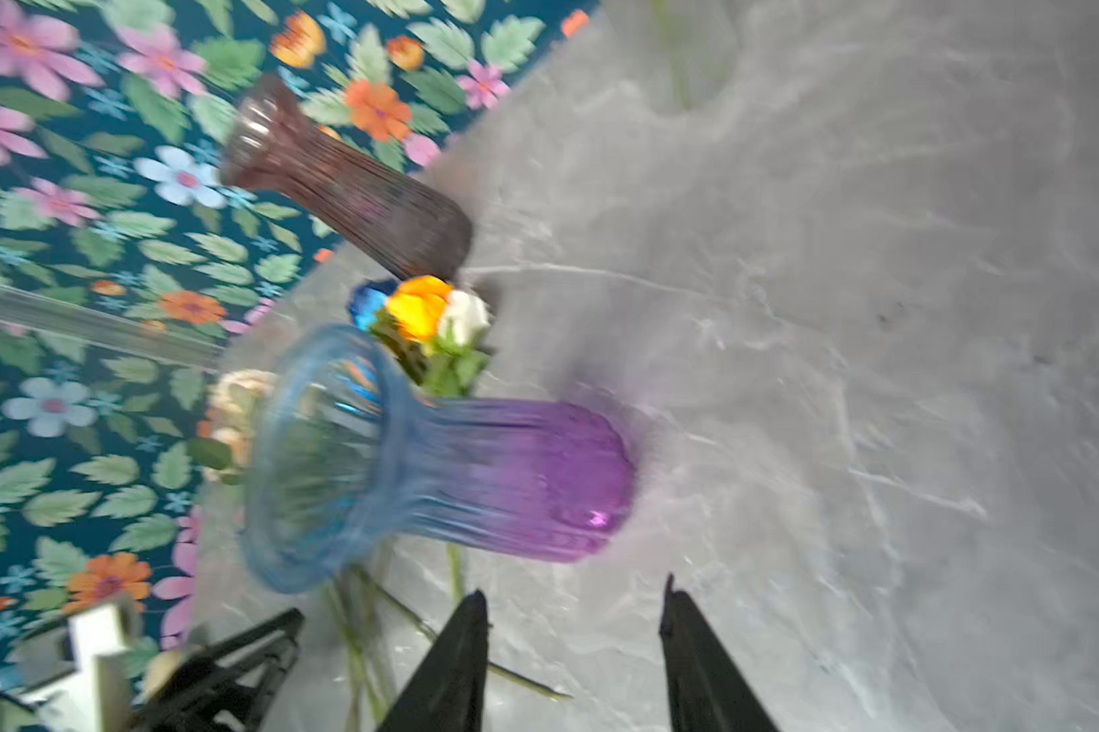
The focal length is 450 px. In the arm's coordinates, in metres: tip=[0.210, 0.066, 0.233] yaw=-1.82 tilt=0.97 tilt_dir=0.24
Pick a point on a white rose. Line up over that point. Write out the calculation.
White rose: at (463, 320)
Where the gripper would land: (780, 561)
Gap right in the picture ≈ -0.244 m
Gap up in the picture ≈ 0.198 m
Picture right, in the arm's axes = (cos(yaw), sin(yaw)) = (cos(-1.82), sin(-1.82)) = (-0.247, -0.969)
Picture up, in the arm's axes = (-sin(yaw), cos(yaw)) = (0.969, -0.247)
Move = gap right × picture right + gap up × picture up = -0.244 × (-0.247, -0.969) + 0.198 × (0.969, -0.247) = (0.252, 0.188) m
New position = tip + move = (0.210, 0.066) + (0.252, 0.188) = (0.462, 0.254) m
Length of the move = √(0.252² + 0.188²) = 0.314 m
Lined up already (within 0.02 m)? 0.314 ≥ 0.02, so no
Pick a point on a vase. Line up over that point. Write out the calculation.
Vase: at (392, 214)
Where the gripper would land: (780, 561)
Gap right in the picture ≈ -0.286 m
Gap up in the picture ≈ 0.290 m
Picture right, in the arm's axes = (cos(yaw), sin(yaw)) = (cos(-1.82), sin(-1.82)) = (-0.247, -0.969)
Picture up, in the arm's axes = (-sin(yaw), cos(yaw)) = (0.969, -0.247)
Move = gap right × picture right + gap up × picture up = -0.286 × (-0.247, -0.969) + 0.290 × (0.969, -0.247) = (0.352, 0.206) m
New position = tip + move = (0.210, 0.066) + (0.352, 0.206) = (0.562, 0.272) m
Length of the move = √(0.352² + 0.206²) = 0.408 m
Lined up already (within 0.02 m)? 0.408 ≥ 0.02, so no
